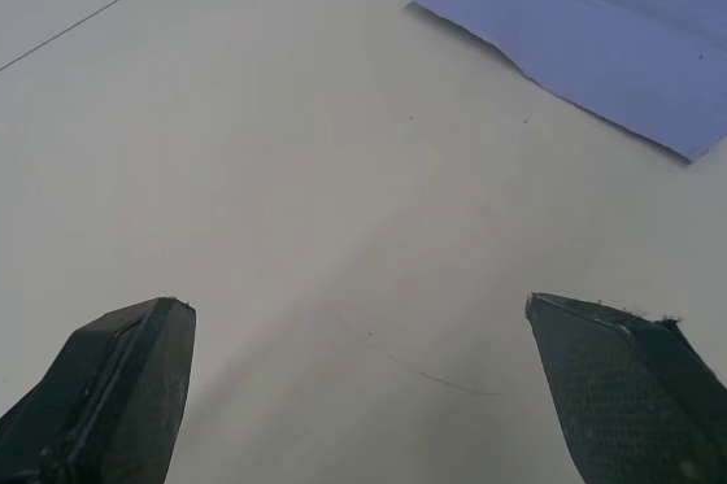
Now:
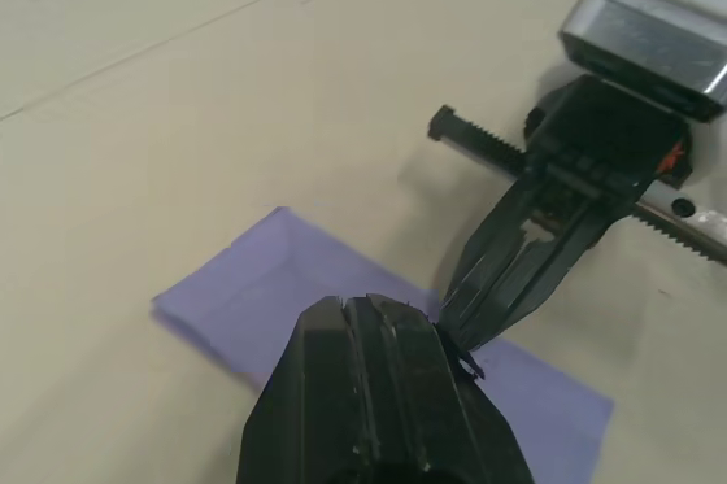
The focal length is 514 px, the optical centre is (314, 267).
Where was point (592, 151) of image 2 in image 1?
out of view
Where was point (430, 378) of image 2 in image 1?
on the gripper
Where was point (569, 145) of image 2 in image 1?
out of view
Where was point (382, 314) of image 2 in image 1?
on the gripper
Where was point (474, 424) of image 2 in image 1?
on the gripper
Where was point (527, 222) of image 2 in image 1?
out of view
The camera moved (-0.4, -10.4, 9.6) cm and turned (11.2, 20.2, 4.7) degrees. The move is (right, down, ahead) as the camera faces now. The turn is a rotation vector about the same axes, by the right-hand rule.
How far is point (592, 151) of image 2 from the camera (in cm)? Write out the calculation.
Match in image 1: out of view, so can't triangulate
Depth ≈ 15.6 cm
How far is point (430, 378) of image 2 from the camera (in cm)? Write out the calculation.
Match in image 1: it moves with the camera, so can't triangulate
Depth ≈ 6.5 cm
